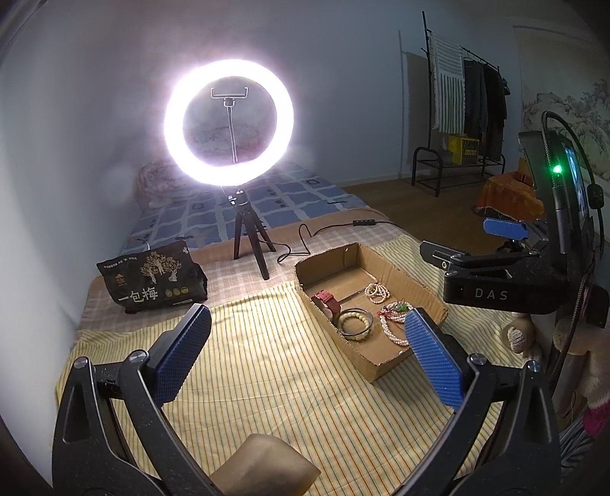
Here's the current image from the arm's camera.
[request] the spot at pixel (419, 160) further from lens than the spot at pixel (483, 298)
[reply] yes
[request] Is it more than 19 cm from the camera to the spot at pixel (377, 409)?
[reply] yes
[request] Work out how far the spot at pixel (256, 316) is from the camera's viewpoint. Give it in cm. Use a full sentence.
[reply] The spot at pixel (256, 316) sits 42.6 cm from the camera.
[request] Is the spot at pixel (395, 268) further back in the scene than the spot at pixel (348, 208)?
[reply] no
